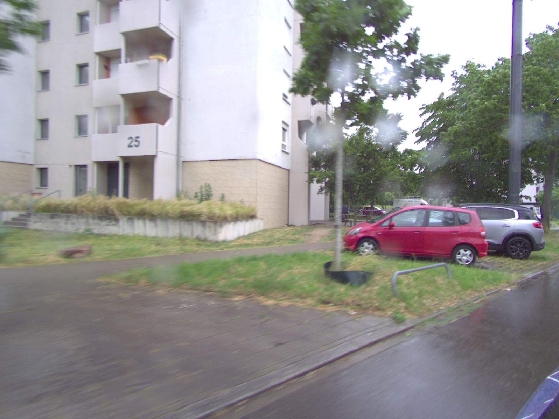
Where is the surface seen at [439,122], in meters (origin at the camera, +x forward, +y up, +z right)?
(26.03, 6.28, 12.00)

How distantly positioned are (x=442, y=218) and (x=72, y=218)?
43.3 ft

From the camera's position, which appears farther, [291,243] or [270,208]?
[270,208]

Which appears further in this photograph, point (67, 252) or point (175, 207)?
point (175, 207)

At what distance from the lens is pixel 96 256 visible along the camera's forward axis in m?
8.12

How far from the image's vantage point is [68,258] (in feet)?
25.6

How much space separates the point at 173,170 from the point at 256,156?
3895mm

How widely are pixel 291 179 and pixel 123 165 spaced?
8.58 metres

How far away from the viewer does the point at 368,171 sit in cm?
1789

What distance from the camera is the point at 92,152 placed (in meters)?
17.3

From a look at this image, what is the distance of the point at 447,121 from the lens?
2543cm

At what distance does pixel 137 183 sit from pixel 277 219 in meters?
7.20

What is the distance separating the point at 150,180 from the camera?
17133 mm

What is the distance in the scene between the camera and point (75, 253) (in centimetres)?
808

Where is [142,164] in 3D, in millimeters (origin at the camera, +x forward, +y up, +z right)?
(17249, 2132, -6782)

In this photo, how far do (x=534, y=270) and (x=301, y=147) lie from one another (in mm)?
12628

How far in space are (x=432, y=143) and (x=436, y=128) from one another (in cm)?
116

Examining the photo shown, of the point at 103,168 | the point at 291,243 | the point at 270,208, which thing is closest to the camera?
the point at 291,243

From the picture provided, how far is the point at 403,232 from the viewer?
30.7ft

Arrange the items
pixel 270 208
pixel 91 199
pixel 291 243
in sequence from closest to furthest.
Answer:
pixel 291 243 → pixel 91 199 → pixel 270 208

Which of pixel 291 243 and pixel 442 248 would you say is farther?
pixel 291 243

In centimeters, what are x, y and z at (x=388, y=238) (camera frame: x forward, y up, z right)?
(946, -76, 295)

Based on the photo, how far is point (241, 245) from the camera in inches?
442
